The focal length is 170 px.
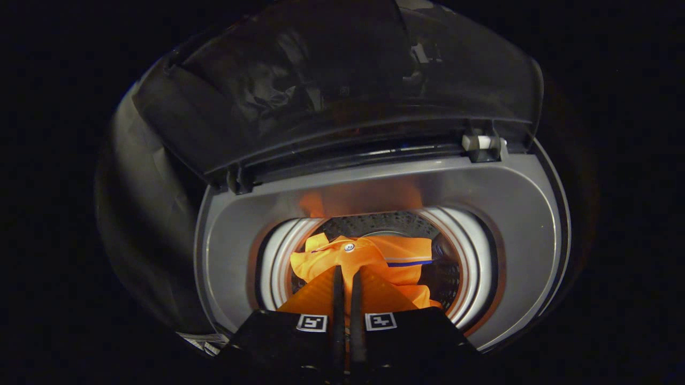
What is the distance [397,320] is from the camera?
2.32 inches

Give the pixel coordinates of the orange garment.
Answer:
(370, 256)

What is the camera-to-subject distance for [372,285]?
0.348ft

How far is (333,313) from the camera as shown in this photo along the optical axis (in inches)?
2.97

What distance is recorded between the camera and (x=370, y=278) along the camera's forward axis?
11.6 centimetres

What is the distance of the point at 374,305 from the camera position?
8.1 centimetres

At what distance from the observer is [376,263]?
0.138 m

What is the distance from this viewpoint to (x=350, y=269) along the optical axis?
0.132 m

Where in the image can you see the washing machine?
[514, 214]
